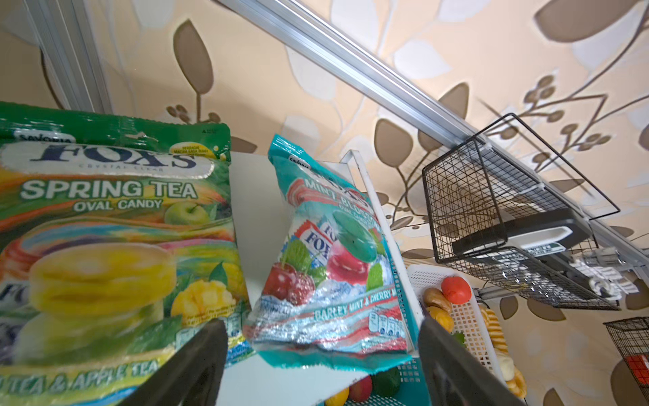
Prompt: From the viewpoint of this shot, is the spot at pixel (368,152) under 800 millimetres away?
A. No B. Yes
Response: B

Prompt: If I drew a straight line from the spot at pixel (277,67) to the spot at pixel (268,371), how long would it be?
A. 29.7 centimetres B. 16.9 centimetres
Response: A

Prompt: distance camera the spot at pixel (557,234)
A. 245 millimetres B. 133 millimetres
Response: A

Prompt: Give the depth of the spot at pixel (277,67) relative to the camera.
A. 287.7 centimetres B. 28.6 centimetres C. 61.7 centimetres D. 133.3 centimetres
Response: B

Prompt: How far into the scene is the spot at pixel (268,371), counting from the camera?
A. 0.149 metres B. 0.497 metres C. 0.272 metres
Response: A

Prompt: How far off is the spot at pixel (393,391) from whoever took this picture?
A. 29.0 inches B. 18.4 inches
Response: B

